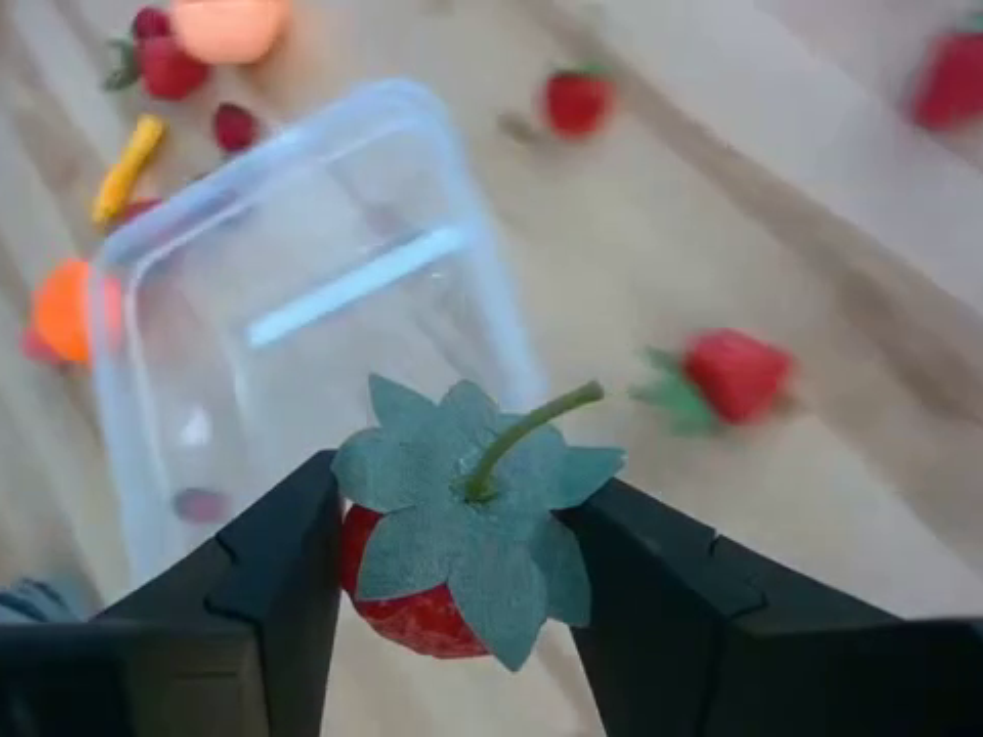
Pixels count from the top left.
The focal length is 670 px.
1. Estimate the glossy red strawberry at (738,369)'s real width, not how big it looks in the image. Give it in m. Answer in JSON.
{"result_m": 0.034}
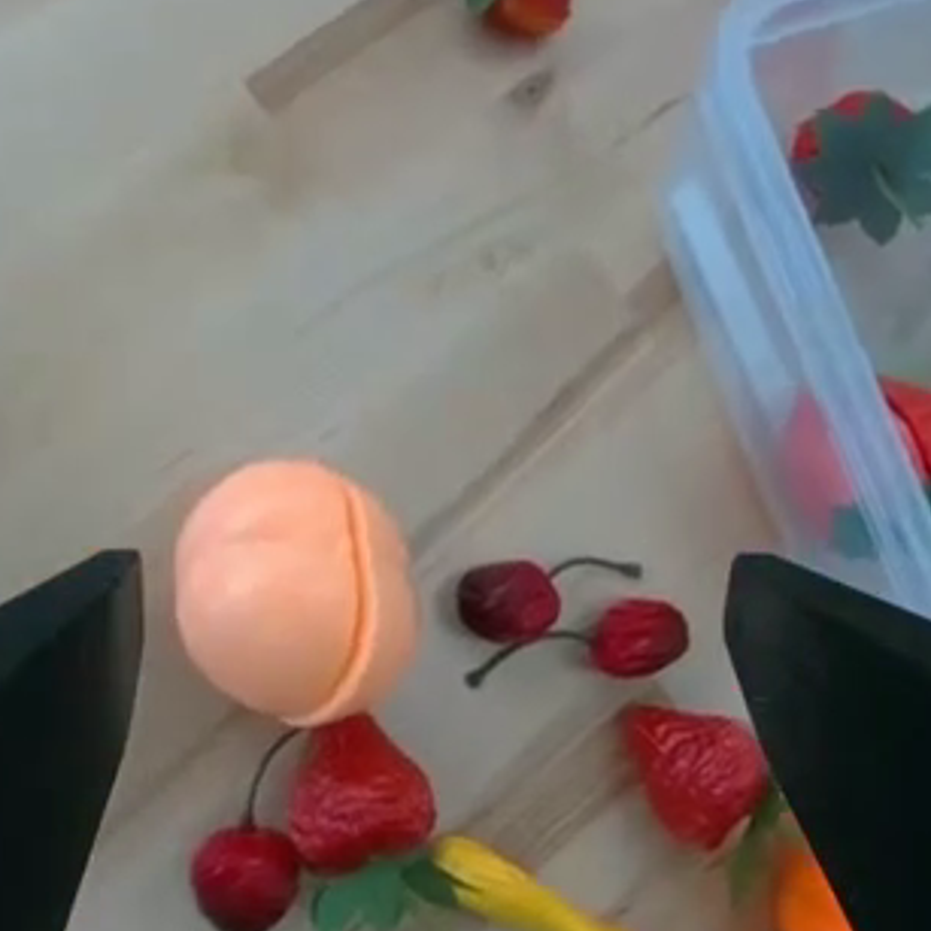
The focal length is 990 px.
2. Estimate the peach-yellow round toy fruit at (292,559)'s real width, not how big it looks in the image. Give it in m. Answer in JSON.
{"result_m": 0.048}
